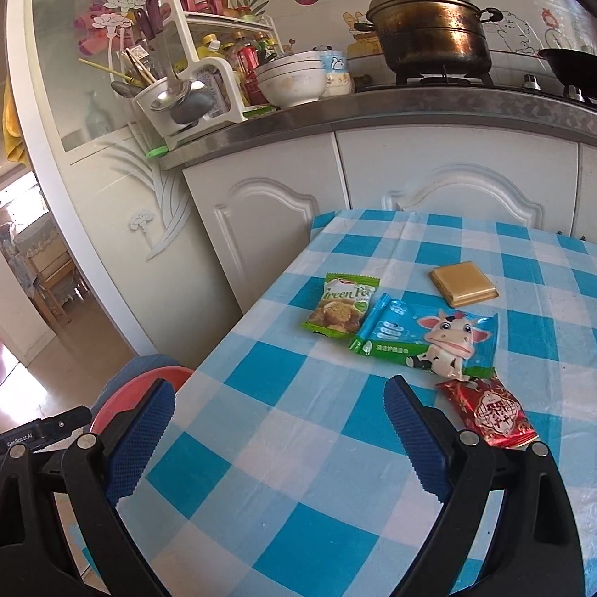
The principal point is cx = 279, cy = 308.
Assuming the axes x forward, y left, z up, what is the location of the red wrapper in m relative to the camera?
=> (0.134, -0.133, -0.068)
